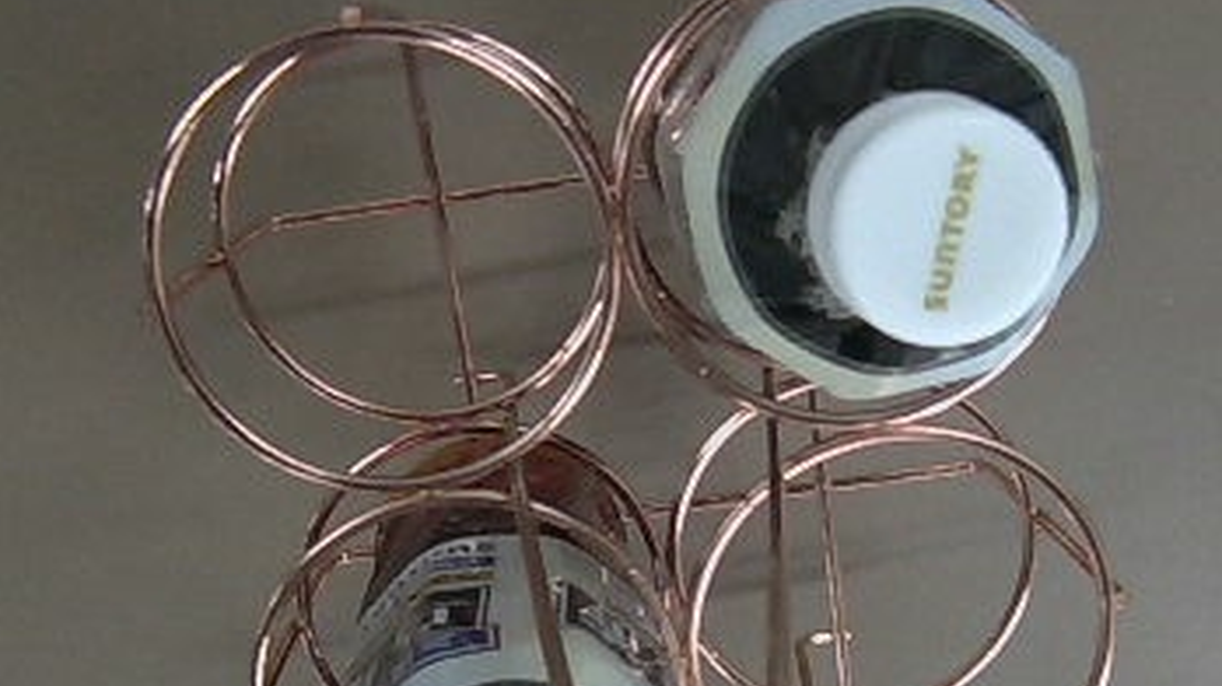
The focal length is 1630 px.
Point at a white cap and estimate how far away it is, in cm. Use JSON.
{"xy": [936, 201], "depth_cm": 22.9}
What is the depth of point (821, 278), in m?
0.24
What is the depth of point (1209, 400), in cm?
48.6
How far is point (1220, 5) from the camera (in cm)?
44.2
